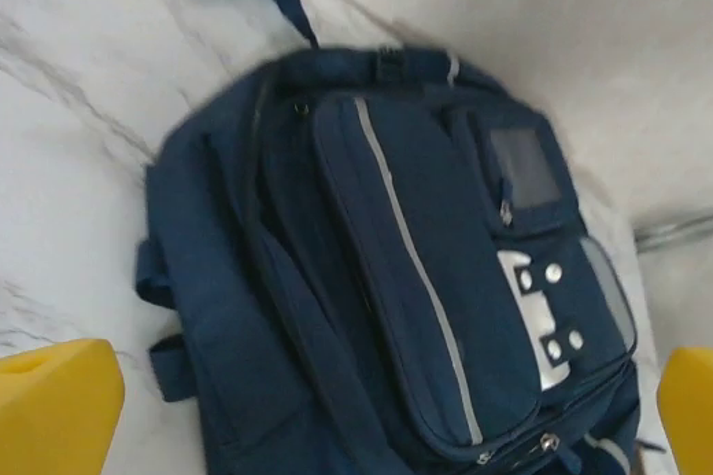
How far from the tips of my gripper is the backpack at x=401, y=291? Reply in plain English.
Estimated at 21 centimetres.
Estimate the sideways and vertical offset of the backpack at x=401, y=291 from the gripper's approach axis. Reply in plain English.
The gripper should go 1 centimetre to the right and 12 centimetres down.
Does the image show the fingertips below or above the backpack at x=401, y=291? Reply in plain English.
In the image, the fingertips are below the backpack at x=401, y=291.
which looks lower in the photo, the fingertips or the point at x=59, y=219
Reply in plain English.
In the photo, the fingertips appear lower than the point at x=59, y=219.
